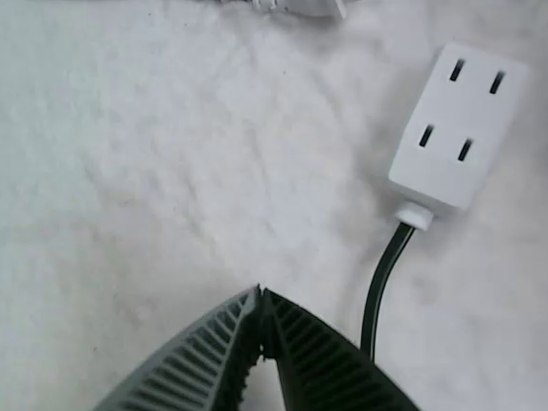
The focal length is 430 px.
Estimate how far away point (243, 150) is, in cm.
15.6
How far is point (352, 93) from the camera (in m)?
0.147
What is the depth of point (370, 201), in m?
0.142
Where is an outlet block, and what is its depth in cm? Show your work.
Location: (456, 125)
Edges: (421, 204), (491, 54)
Size in pixels = √((491 - 421)² + (204 - 54)²) = 166 px
Actual size ≈ 4.5 cm
Depth = focal length · actual size / size in pixels = 430 · 4.5 / 166 = 11.7 cm
